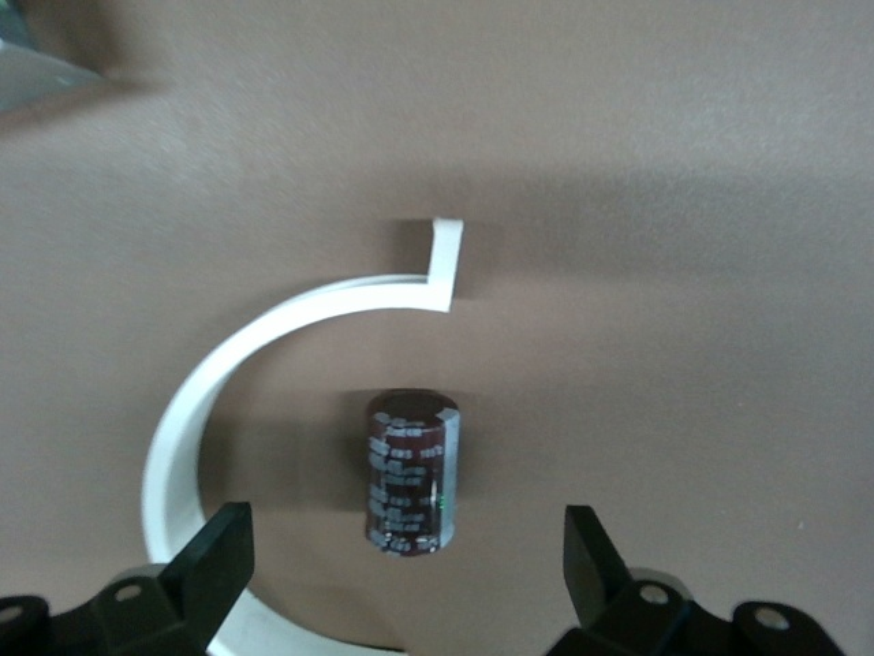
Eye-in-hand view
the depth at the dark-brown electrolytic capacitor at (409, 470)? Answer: The dark-brown electrolytic capacitor at (409, 470) is at a depth of 16 cm.
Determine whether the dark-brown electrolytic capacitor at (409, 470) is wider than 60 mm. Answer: No
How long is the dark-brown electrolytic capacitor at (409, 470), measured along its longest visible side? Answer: Along its longest axis, the dark-brown electrolytic capacitor at (409, 470) measures 5 cm.
